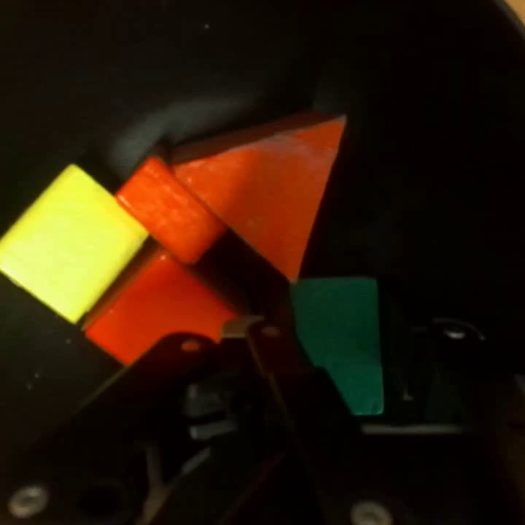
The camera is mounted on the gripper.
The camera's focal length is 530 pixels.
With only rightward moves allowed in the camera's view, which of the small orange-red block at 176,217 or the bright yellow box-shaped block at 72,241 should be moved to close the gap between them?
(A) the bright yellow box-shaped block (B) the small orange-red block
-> A
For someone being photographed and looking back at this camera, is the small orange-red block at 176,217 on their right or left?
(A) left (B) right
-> B
